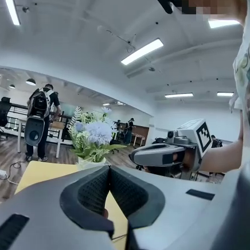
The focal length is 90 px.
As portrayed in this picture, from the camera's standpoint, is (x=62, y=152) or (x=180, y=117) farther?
(x=180, y=117)

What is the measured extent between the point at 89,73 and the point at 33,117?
2.839m

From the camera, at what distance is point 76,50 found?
7.825 feet

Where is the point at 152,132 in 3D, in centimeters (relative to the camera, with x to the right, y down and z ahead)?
(189.4, 49.5, 601.9)

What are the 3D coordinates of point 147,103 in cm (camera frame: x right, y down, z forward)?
(140.9, -134.4, 541.2)

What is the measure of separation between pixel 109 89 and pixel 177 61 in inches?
116.22

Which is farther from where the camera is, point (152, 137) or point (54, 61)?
point (152, 137)

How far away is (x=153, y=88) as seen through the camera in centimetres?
488.7

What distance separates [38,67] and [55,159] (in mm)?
3086

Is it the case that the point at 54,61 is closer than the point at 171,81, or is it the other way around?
the point at 54,61

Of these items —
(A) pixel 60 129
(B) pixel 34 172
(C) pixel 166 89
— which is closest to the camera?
(B) pixel 34 172

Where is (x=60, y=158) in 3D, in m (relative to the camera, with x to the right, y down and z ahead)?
(-1.536, 0.858, 1.665)

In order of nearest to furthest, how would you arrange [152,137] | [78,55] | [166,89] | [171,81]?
[78,55] → [171,81] → [166,89] → [152,137]

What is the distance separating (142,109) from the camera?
16.701 ft

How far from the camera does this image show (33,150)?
1461 millimetres

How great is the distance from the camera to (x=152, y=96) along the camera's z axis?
572.7cm

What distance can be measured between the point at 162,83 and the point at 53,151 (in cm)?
539.2

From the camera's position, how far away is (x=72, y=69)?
249.4cm

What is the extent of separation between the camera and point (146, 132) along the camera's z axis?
6.086 m

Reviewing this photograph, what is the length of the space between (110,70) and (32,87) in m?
6.409

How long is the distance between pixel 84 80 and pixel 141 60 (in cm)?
242.4

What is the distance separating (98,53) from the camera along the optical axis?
2.886 meters

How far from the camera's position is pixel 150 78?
13.469ft
